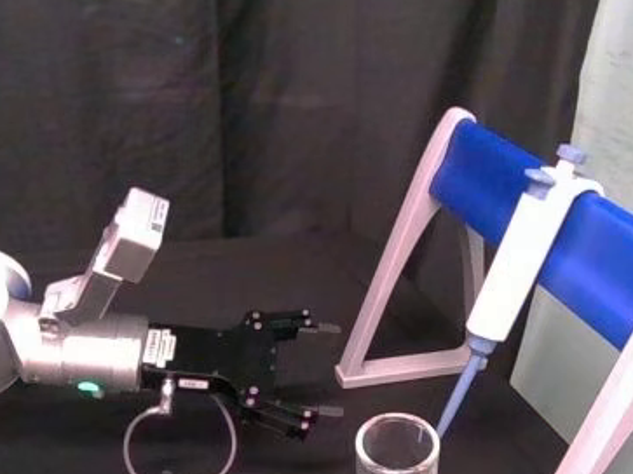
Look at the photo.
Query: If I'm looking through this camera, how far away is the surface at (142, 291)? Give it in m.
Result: The camera is 0.809m from the surface at (142, 291).
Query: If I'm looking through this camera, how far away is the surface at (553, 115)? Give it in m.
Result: The camera is 0.936m from the surface at (553, 115).
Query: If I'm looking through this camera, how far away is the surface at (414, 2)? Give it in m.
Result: The camera is 0.879m from the surface at (414, 2).
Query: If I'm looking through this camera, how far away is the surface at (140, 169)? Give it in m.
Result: The camera is 0.868m from the surface at (140, 169).
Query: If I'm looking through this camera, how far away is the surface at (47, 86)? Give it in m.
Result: The camera is 0.795m from the surface at (47, 86).
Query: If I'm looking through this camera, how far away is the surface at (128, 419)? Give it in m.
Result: The camera is 0.598m from the surface at (128, 419).
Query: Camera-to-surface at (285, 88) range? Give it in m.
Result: That's 0.894m.
